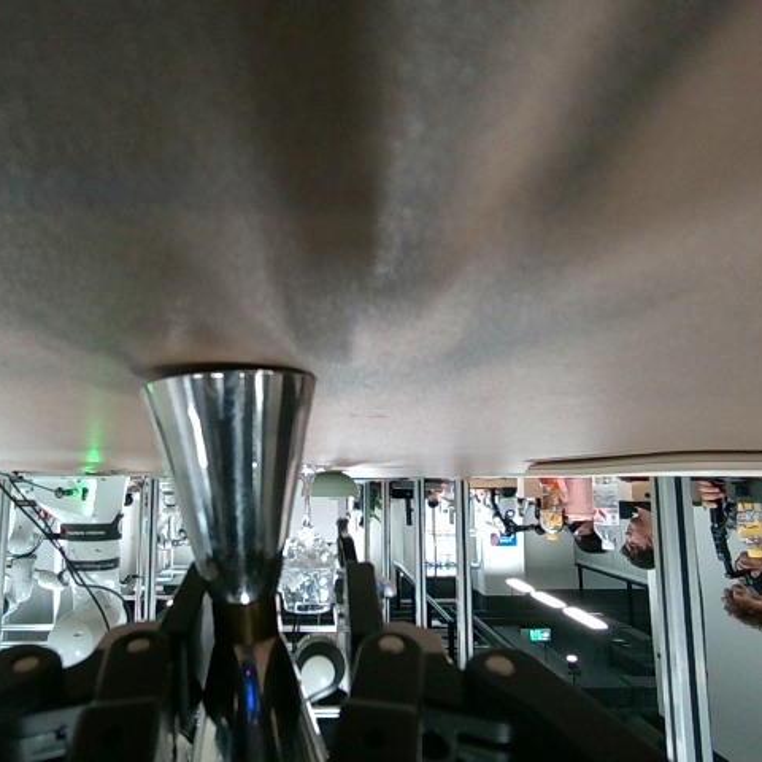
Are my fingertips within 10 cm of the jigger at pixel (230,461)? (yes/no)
yes
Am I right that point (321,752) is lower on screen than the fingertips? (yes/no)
yes
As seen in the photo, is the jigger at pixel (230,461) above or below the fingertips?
above
